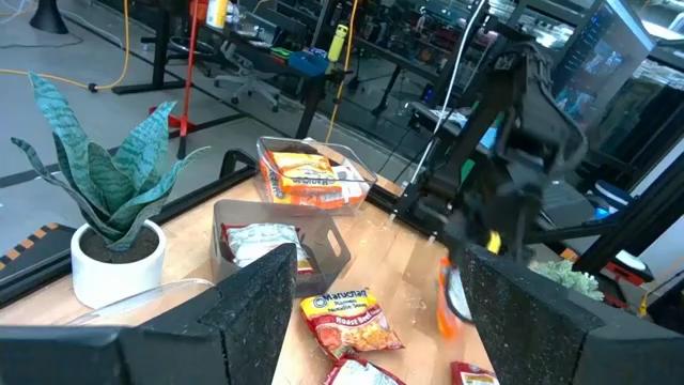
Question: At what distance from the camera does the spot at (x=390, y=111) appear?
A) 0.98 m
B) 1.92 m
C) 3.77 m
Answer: C

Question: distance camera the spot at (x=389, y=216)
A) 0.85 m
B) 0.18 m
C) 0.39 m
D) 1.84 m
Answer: A

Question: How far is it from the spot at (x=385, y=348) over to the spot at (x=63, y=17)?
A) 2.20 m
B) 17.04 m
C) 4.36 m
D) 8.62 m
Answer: C

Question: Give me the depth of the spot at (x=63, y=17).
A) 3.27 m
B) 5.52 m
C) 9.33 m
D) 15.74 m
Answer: A

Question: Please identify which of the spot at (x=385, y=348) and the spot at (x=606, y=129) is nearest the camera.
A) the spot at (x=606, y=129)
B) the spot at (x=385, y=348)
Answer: B

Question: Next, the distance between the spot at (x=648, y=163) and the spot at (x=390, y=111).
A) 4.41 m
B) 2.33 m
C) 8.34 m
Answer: B

